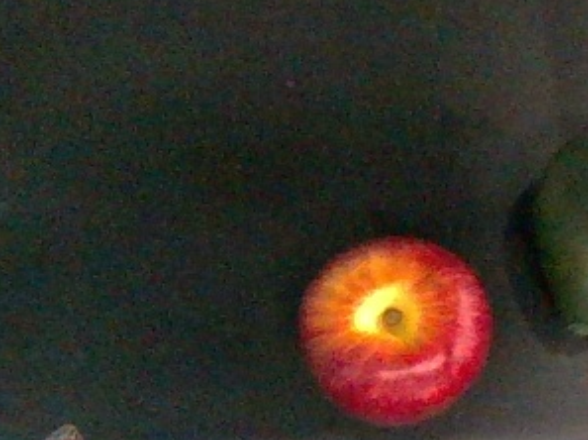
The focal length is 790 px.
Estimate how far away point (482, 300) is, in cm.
30.6
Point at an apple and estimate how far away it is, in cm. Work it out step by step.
Pixel: (394, 314)
Edges: (309, 367), (484, 292)
Span in the image = √((484 − 309)² + (367 − 292)²) = 190 px
Physical span ≈ 7.3 cm
Distance = focal length × physical span ÷ span in the image = 790 × 7.3 ÷ 190 = 30.4 cm
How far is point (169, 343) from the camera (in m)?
0.34
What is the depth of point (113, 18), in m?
0.39
